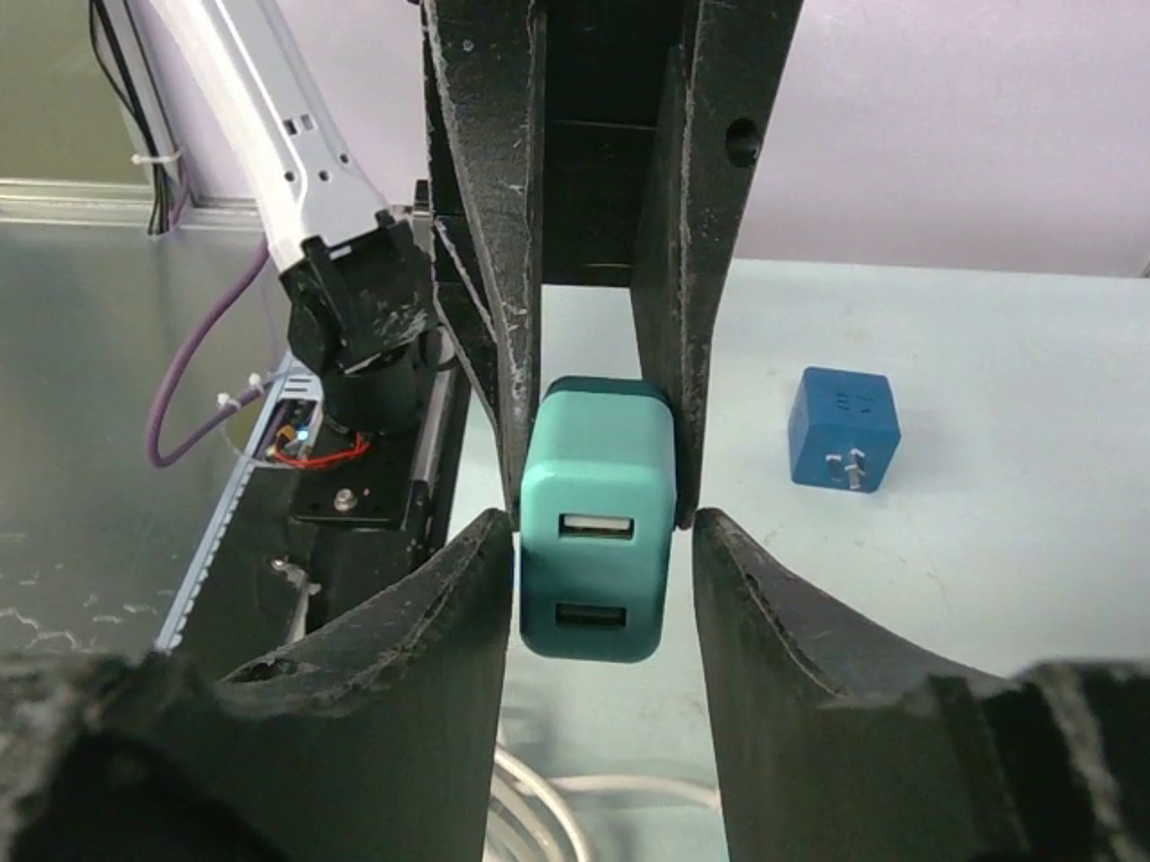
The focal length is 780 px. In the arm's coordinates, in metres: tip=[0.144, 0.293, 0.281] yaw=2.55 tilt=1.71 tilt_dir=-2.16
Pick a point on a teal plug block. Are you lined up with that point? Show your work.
Teal plug block: pixel (599, 476)
Where the gripper would land if it went straight down: (599, 525)
Offset right in the picture ~ -0.001 m
Offset up in the picture ~ -0.011 m, ignoring height (the point only appears above the landing spot because of the viewpoint)
Picture right, in the arm's axes = (cos(yaw), sin(yaw)) = (cos(2.55), sin(2.55)) = (-0.830, 0.558)
Picture up, in the arm's axes = (-sin(yaw), cos(yaw)) = (-0.558, -0.830)
Move = offset right * picture right + offset up * picture up = -0.001 * (-0.830, 0.558) + (-0.011) * (-0.558, -0.830) = (0.007, 0.009) m
Goal = tip + move = (0.144, 0.293) + (0.007, 0.009) = (0.151, 0.302) m
Distance to move = sqrt(0.007**2 + 0.009**2) = 0.011 m
Lined up (within 0.02 m)? 0.011 < 0.02, so yes
